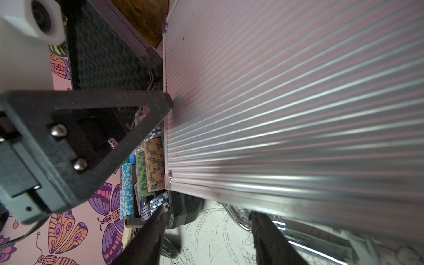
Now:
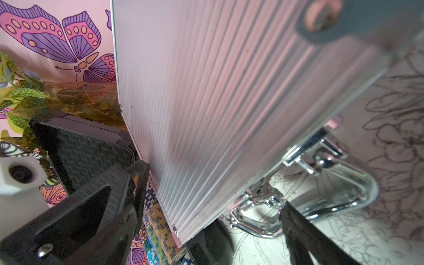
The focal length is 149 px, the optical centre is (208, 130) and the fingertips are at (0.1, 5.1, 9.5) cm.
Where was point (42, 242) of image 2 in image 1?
[58, 121]
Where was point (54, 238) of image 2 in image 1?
[70, 124]
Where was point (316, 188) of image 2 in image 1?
[311, 227]
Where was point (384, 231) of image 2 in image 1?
out of view
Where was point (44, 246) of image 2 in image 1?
[59, 126]
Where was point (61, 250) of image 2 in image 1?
[72, 141]
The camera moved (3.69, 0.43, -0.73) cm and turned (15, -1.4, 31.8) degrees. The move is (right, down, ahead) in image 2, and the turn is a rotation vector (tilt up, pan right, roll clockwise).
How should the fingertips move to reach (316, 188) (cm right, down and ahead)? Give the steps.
Same point in image 1: (311, 227)
Lens distortion: small
Corrected for the turn = (311, 227) rotated by (-15, 1.4, -31.8) degrees = (390, 203)
Parallax in x = 390 - 316 = 74 px
Pixels from centre = 390 - 208 = 182 px
Depth = (focal length * move right - pixels from centre * move ahead) / parallax = (149 * 3.69 - 182 * (-0.73)) / 74 = (549.81 - (-132.86)) / 74 = 682.67 / 74 = 9.2 cm
Right of the camera ~ 6.7 cm
Down from the camera ~ 3.3 cm
Offset = (right, down, depth) - fingertips = (6.7, 3.3, 9.2) - (0.1, 5.1, 9.5) = (6.6, -1.8, -0.3) cm
Between the fingers? no
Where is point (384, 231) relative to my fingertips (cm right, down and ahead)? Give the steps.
Same point in image 1: out of view, so can't triangulate
Depth ~ 8.0 cm
Right of the camera ~ 9.4 cm
Down from the camera ~ 5.1 cm
Offset = (right, down, depth) - fingertips = (9.4, 5.1, 8.0) - (0.1, 5.1, 9.5) = (9.3, 0.0, -1.5) cm
Between the fingers? no
